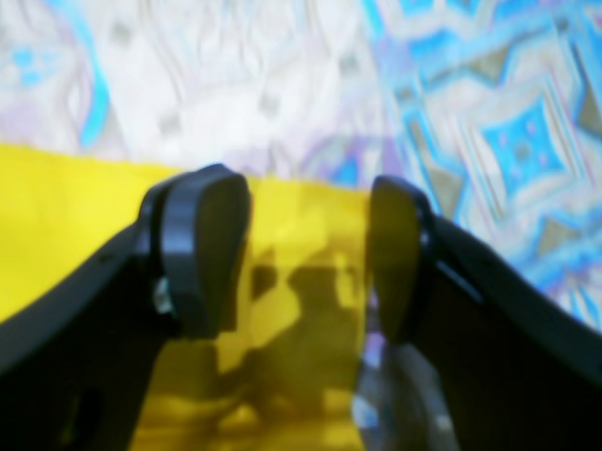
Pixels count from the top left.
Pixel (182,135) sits 134 mm from the camera.
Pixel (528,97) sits 165 mm from the camera.
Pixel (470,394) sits 75 mm from the camera.
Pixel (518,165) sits 163 mm from the camera.
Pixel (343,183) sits 144 mm from the camera.
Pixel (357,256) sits 140 mm from the camera.
